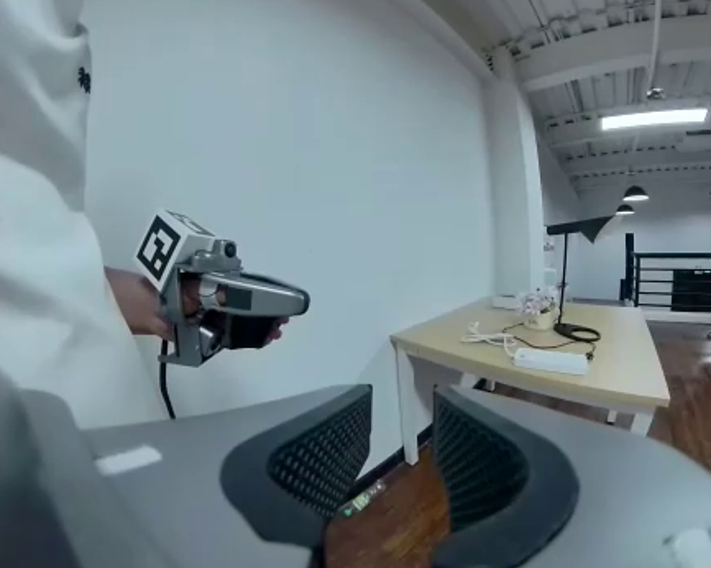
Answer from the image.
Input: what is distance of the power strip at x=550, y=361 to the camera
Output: 0.568 m.
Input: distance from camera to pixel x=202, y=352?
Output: 0.259 m.
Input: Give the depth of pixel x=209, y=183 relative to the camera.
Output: 0.621 m.
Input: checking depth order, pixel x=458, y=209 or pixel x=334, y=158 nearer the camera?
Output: Pixel x=334, y=158.
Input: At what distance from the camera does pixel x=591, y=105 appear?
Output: 1.809 m.
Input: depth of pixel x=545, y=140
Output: 2.840 m.
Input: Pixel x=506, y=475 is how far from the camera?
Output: 0.057 m.
